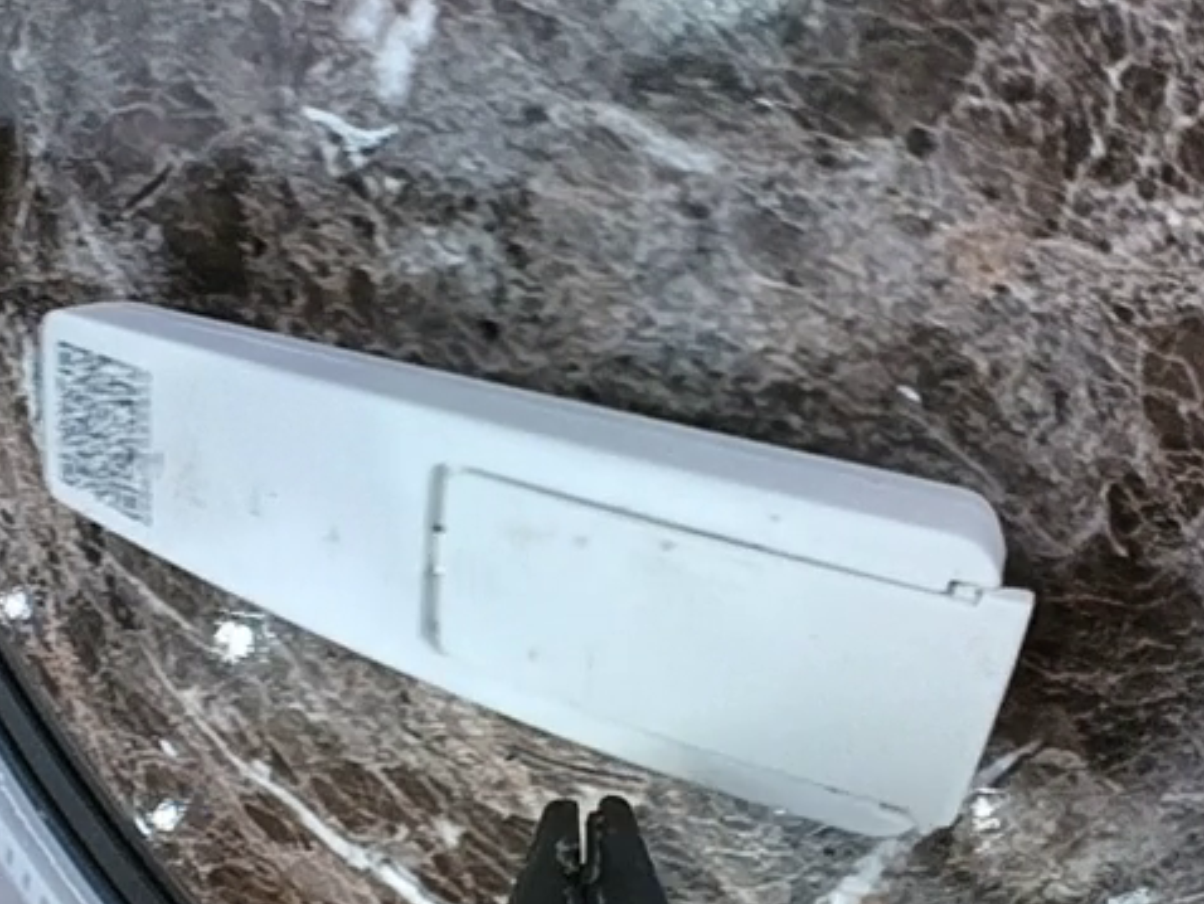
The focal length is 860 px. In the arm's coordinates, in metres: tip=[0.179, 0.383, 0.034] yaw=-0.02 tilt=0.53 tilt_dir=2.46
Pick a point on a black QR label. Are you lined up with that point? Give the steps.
Black QR label: at (107, 394)
Where the gripper would land: (651, 752)
Offset right in the image ≈ -0.082 m
Offset up in the image ≈ 0.049 m
Image right, in the arm's axes = (cos(yaw), sin(yaw)) = (cos(-0.02), sin(-0.02)) = (1.000, -0.020)
Image up, in the arm's axes = (-sin(yaw), cos(yaw)) = (0.020, 1.000)
Move = offset right · image right + offset up · image up = -0.082 · (1.000, -0.020) + 0.049 · (0.020, 1.000) = (-0.081, 0.051) m
Target = tip + move = (0.179, 0.383) + (-0.081, 0.051) = (0.098, 0.434) m
Distance to move = √((-0.081)² + 0.051²) = 0.096 m
Lined up (within 0.02 m)? 0.096 ≥ 0.02, so no
